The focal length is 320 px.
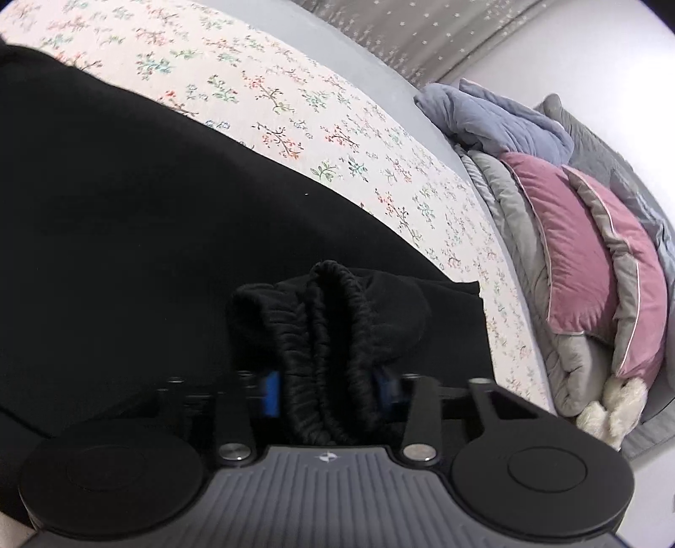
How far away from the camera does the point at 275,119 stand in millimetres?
259

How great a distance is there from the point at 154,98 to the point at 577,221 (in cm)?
75.5

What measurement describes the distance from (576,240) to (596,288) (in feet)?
0.374

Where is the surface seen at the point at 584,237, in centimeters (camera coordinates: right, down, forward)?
(53.6, -11.6, 48.6)

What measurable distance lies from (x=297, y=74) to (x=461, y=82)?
1107mm

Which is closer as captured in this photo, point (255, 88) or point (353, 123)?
point (255, 88)

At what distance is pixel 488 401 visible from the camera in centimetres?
7.8

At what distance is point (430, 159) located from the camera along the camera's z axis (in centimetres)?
55.8

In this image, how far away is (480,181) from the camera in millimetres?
751

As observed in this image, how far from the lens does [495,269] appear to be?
492 millimetres

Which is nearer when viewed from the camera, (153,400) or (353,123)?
(153,400)

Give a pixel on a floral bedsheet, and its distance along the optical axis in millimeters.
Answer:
(295, 125), 274 millimeters

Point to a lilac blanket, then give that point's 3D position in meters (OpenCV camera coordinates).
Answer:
[498, 122], at (0.543, -0.545, 0.787)

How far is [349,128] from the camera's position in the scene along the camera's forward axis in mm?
356

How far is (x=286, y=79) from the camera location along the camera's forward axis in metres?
0.319

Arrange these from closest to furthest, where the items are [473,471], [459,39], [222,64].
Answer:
[473,471], [222,64], [459,39]

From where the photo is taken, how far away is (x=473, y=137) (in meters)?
0.791

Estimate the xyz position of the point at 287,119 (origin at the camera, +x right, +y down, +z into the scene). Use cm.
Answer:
(-4.0, -16.9, 27.1)

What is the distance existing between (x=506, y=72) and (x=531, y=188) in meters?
1.642
